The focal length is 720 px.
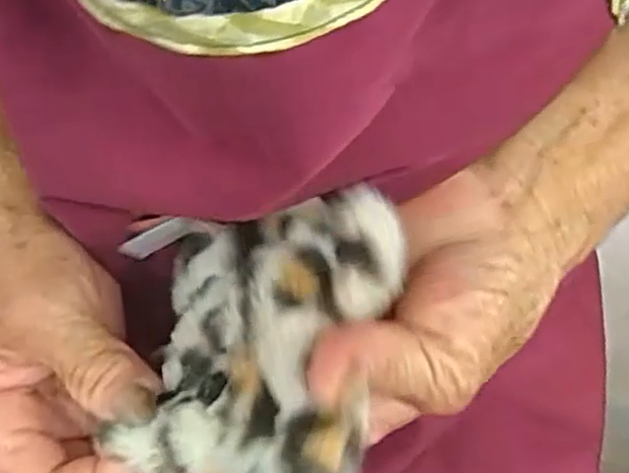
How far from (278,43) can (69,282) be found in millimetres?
131

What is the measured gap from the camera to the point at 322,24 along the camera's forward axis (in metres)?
0.14

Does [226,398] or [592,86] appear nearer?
[226,398]

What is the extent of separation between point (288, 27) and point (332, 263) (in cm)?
9.5

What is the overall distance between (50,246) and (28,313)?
0.03 metres

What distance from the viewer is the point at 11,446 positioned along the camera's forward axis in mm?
224

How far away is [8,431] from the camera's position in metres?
0.23

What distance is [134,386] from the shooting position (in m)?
0.23

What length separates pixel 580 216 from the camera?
24.6 cm

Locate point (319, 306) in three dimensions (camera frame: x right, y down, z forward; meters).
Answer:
(0.001, 0.021, 0.215)

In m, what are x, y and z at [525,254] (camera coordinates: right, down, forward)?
(0.067, 0.006, 0.234)

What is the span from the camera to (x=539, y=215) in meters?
0.24

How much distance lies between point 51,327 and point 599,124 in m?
0.20

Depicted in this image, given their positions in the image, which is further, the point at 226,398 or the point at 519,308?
the point at 519,308

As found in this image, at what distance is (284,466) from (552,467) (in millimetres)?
189

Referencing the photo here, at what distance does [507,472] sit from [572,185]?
0.482 ft

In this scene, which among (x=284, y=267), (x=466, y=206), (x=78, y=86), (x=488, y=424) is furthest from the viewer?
(x=488, y=424)

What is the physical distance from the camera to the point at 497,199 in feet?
0.79

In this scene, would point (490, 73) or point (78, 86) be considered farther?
point (490, 73)

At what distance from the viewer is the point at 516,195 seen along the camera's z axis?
24.2cm

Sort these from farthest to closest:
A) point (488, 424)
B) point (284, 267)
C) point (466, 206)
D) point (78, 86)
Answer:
point (488, 424) → point (466, 206) → point (284, 267) → point (78, 86)

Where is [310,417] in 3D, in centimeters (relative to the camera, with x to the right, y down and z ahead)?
(-0.1, 4.9, 19.6)

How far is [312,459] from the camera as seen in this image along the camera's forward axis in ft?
0.63
